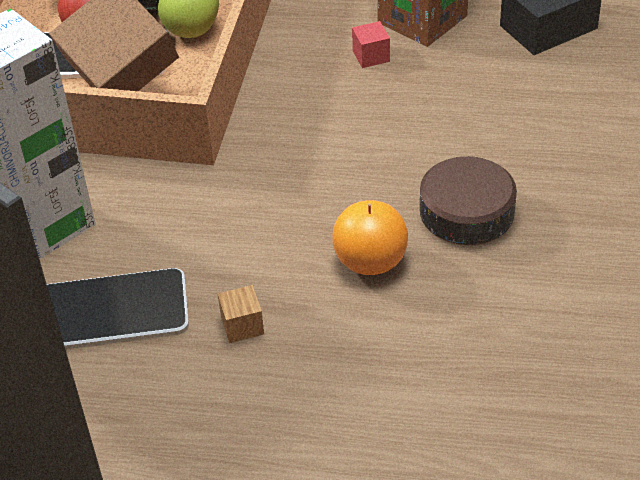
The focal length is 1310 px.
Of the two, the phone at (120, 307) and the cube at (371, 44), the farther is the cube.
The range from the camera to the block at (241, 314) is 107.1 centimeters.
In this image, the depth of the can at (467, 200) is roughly 114.4 centimeters.
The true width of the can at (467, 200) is 8.3 centimeters.
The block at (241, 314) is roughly 3.3 centimeters across.
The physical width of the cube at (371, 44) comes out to 3.8 centimeters.
